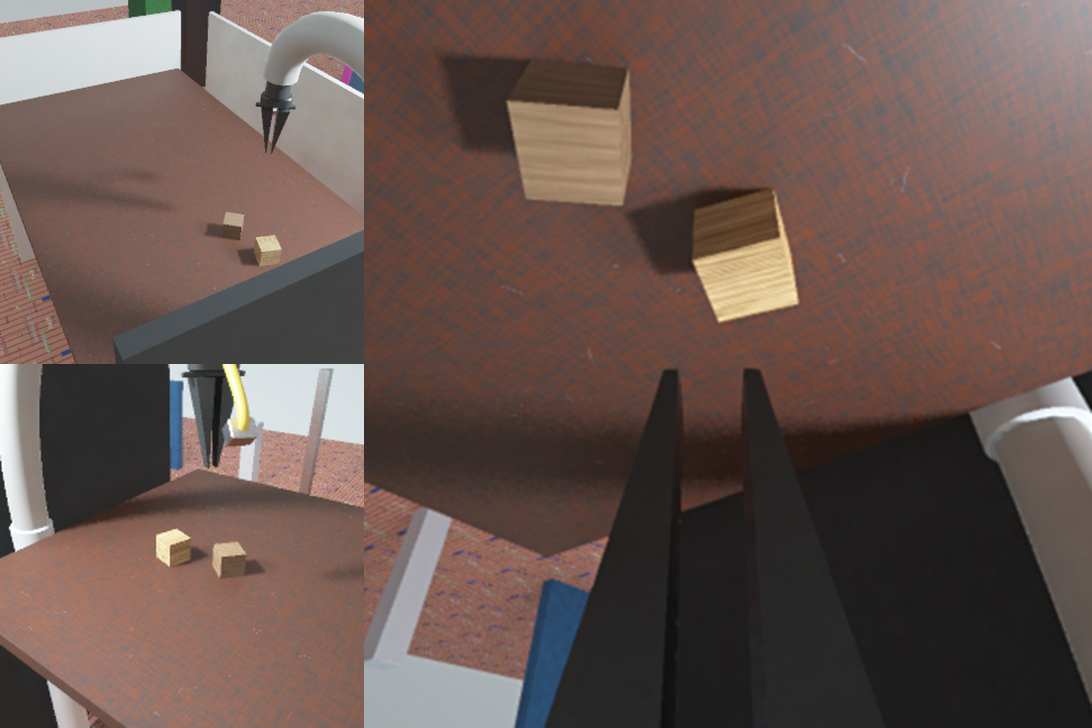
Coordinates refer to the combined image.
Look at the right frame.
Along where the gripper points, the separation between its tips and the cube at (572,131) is 0.177 metres.
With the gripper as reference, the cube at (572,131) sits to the left.
